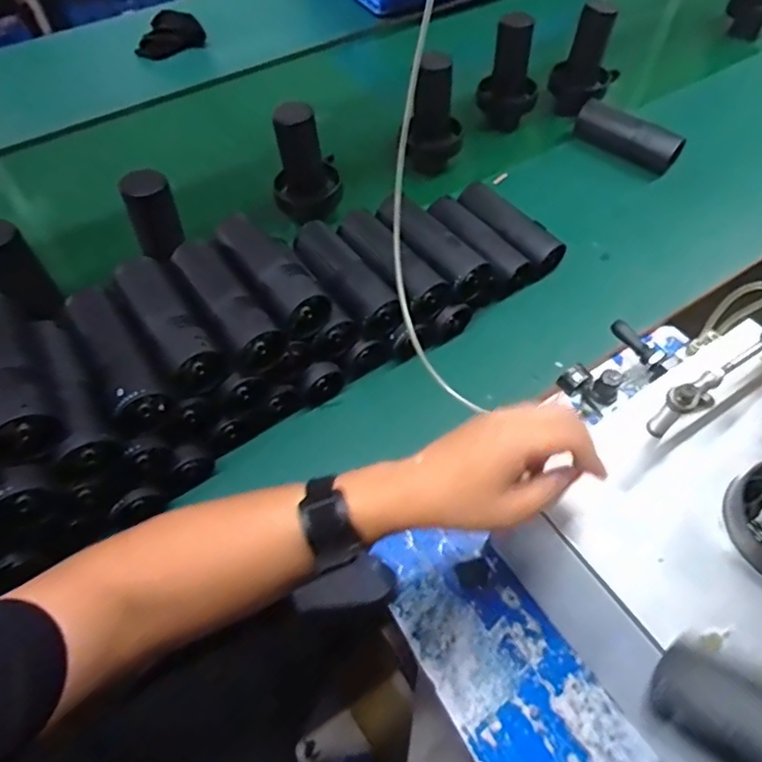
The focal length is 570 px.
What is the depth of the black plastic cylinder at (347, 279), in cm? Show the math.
Opposite edges: (302, 227), (395, 327)
Real size ≈ 16.0 cm
Apparent size = √((395 − 302)² + (327 − 227)²) = 137 px
Distance = focal length × real size ÷ apparent size = 570 × 16.0 ÷ 137 = 66.6 cm
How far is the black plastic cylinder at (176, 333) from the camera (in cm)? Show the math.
Opposite edges: (125, 263), (212, 387)
Real size ≈ 15.1 cm
Apparent size = √((212 − 125)² + (387 − 263)²) = 151 px
Distance = focal length × real size ÷ apparent size = 570 × 15.1 ÷ 151 = 57.0 cm
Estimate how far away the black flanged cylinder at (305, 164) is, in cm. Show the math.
Opposite edges: (300, 101), (303, 224)
Real size ≈ 16.8 cm
Apparent size = √((303 − 300)² + (224 − 101)²) = 123 px
Distance = focal length × real size ÷ apparent size = 570 × 16.8 ÷ 123 = 77.9 cm
